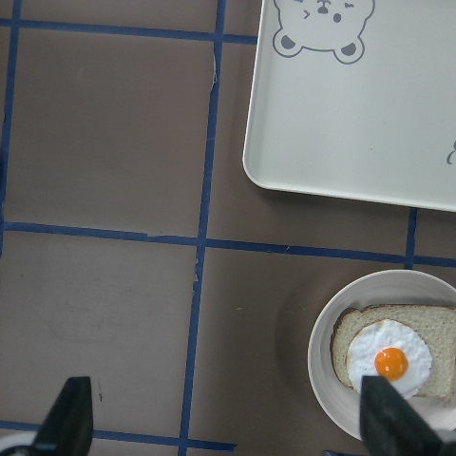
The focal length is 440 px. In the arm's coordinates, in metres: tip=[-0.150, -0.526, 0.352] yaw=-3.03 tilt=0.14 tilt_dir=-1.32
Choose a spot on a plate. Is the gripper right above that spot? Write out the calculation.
Plate: at (395, 287)
Where the gripper would land: (207, 286)
Offset right in the picture ≈ 0.212 m
Offset up in the picture ≈ -0.003 m
Picture right, in the arm's axes = (cos(yaw), sin(yaw)) = (cos(-3.03), sin(-3.03)) = (-0.994, -0.111)
Picture up, in the arm's axes = (-sin(yaw), cos(yaw)) = (0.111, -0.994)
Move = offset right * picture right + offset up * picture up = 0.212 * (-0.994, -0.111) + (-0.003) * (0.111, -0.994) = (-0.211, -0.021) m
New position = tip + move = (-0.150, -0.526) + (-0.211, -0.021) = (-0.361, -0.547) m
Length of the move = sqrt((-0.211)^2 + (-0.021)^2) = 0.212 m
Lined up (within 0.02 m)? 0.212 >= 0.02, so no
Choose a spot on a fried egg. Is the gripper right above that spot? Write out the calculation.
Fried egg: at (387, 349)
Where the gripper would land: (207, 286)
Offset right in the picture ≈ 0.195 m
Offset up in the picture ≈ -0.069 m
Picture right, in the arm's axes = (cos(yaw), sin(yaw)) = (cos(-3.03), sin(-3.03)) = (-0.994, -0.111)
Picture up, in the arm's axes = (-sin(yaw), cos(yaw)) = (0.111, -0.994)
Move = offset right * picture right + offset up * picture up = 0.195 * (-0.994, -0.111) + (-0.069) * (0.111, -0.994) = (-0.201, 0.047) m
New position = tip + move = (-0.150, -0.526) + (-0.201, 0.047) = (-0.351, -0.479) m
Length of the move = sqrt((-0.201)^2 + 0.047^2) = 0.206 m
Lined up (within 0.02 m)? 0.206 >= 0.02, so no
